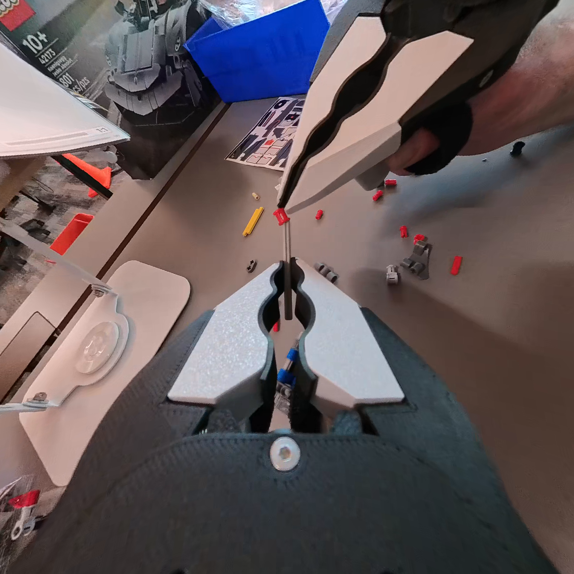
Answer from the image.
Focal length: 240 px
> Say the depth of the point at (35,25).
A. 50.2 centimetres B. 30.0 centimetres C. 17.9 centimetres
B. 30.0 centimetres
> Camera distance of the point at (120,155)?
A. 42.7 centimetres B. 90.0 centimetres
A. 42.7 centimetres
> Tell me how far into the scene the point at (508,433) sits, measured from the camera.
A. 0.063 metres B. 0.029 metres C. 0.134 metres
C. 0.134 metres
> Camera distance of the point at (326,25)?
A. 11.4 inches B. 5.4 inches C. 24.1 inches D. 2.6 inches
A. 11.4 inches
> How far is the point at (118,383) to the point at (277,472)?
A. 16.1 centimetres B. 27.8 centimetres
B. 27.8 centimetres
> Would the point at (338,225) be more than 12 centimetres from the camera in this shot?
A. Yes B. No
A. Yes
